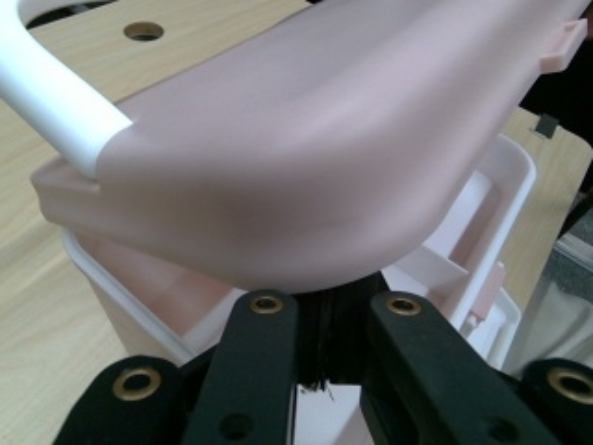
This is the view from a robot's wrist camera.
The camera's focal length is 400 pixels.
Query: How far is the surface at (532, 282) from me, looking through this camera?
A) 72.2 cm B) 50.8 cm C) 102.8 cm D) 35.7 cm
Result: D
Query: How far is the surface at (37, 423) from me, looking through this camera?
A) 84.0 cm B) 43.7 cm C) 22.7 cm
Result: C
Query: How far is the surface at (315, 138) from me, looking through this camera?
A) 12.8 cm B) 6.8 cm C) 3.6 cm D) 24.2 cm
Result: B
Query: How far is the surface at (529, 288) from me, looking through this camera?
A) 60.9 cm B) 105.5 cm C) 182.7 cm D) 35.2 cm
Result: D
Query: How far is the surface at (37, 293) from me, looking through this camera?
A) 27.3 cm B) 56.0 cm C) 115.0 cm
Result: A
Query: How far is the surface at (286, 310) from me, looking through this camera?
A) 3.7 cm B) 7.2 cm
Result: B
